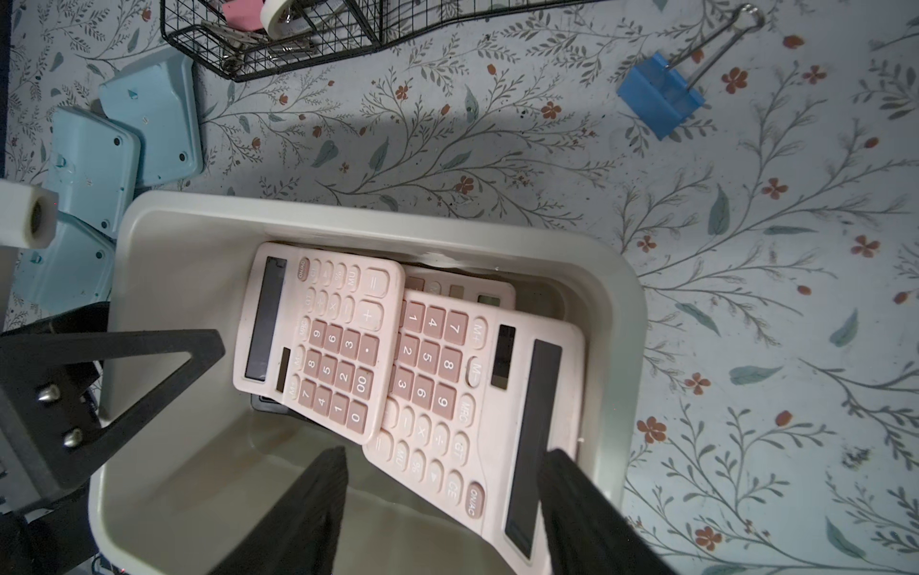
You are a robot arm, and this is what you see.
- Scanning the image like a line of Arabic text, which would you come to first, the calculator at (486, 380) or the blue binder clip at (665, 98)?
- the blue binder clip
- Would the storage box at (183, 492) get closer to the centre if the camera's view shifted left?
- yes
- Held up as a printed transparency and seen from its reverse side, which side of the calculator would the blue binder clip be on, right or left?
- left
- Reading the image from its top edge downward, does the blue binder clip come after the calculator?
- no
